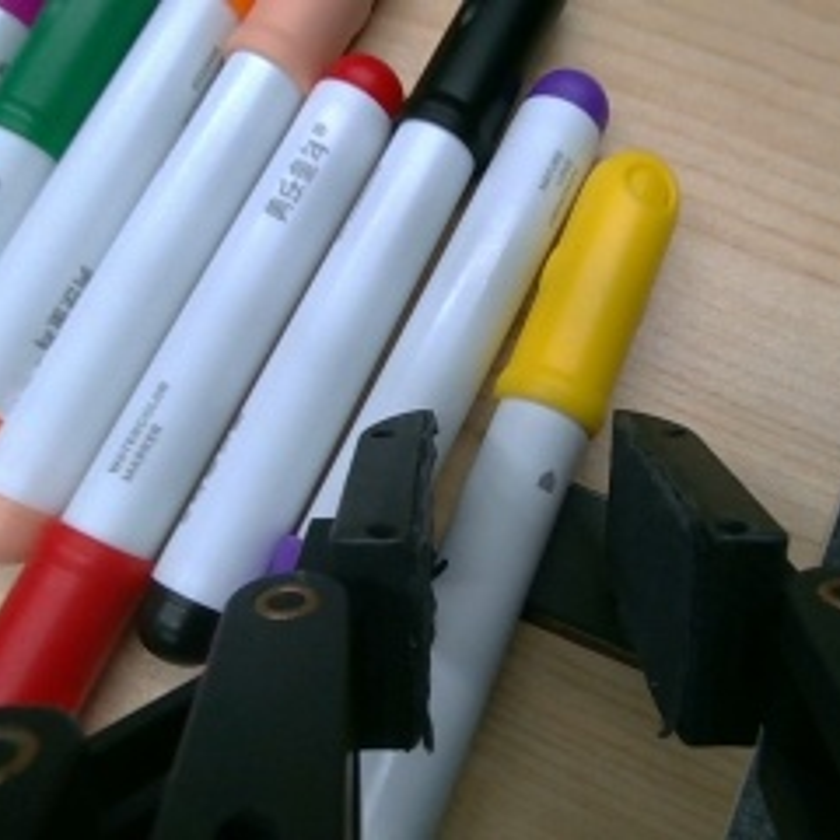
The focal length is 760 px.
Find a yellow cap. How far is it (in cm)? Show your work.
Position in the image: (558, 376)
Edges: (548, 264), (645, 303)
Span in pixels = √((645 - 548)² + (303 - 264)²) = 105 px
Actual span ≈ 1.7 cm
Distance from the camera = focal length × actual span / span in pixels = 760 × 1.7 / 105 = 12.3 cm
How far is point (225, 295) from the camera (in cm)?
12.1
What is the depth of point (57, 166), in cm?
13.0
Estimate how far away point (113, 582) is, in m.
0.115
